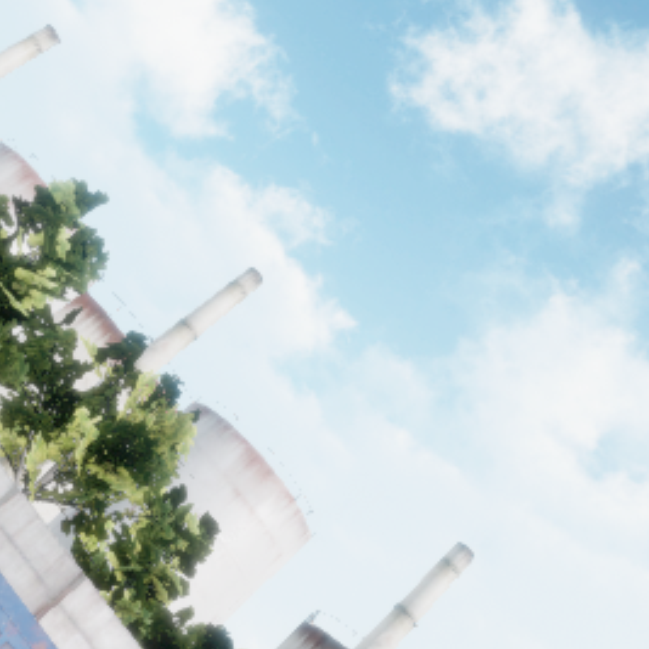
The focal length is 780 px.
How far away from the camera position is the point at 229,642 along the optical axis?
25.8 metres

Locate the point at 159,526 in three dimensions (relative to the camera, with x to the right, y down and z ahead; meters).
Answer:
(-5.44, 6.31, 24.51)

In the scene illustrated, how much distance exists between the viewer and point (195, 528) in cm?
2874

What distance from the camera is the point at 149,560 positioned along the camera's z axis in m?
27.5

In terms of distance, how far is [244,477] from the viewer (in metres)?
52.7

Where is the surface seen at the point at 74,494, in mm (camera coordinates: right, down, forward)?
(-7674, 5063, 22752)

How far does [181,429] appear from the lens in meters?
25.2

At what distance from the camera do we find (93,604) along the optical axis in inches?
804

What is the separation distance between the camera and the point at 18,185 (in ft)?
166

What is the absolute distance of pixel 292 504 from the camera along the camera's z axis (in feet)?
178

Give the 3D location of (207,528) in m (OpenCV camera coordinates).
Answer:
(-4.68, 7.59, 29.51)

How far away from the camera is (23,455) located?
79.7 ft

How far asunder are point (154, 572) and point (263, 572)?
90.1 ft
